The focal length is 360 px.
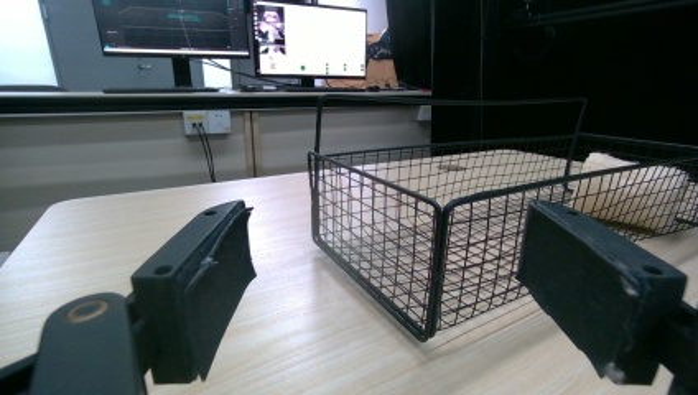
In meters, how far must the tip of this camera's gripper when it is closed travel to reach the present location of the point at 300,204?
0.312

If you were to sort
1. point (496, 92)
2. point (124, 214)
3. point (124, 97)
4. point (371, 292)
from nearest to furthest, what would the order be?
point (371, 292) → point (124, 214) → point (124, 97) → point (496, 92)

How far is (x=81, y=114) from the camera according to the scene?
862mm

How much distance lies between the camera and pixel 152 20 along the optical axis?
898mm

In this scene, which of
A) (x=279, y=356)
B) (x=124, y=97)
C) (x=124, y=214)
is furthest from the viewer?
(x=124, y=97)

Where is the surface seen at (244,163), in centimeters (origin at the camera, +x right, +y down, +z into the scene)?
(-31.7, -10.3, 108.2)

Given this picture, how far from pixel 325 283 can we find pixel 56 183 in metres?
0.964

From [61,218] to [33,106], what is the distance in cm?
65.3

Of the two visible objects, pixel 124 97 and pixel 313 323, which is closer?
pixel 313 323

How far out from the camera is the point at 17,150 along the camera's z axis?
84.1cm

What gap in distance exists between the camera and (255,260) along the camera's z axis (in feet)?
0.951

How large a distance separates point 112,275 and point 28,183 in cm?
85.9

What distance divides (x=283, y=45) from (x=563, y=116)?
33.82 inches

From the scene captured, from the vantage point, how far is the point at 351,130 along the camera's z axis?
4.106 feet

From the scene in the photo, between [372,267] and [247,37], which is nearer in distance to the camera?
[372,267]

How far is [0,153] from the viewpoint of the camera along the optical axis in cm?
83.1

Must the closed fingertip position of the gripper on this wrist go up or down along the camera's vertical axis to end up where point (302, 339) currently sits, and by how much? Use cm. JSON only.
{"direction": "down", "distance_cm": 7.3}

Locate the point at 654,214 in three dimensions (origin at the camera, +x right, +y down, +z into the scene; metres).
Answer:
(0.293, 0.016, 0.340)

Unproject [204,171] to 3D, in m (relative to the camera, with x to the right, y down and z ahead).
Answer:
(-0.422, -0.076, 1.044)

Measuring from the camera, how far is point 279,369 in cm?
18.1

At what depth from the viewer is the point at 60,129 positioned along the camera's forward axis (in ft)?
2.841

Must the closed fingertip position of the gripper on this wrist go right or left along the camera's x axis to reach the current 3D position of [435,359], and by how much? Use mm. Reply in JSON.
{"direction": "right", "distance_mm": 36}

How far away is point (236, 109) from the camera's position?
0.991 m

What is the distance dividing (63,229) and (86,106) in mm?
668

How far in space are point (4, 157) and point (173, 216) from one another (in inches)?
30.66

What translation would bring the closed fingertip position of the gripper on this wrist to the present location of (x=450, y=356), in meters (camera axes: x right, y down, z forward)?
(0.044, 0.077, 0.076)

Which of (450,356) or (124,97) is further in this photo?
(124,97)
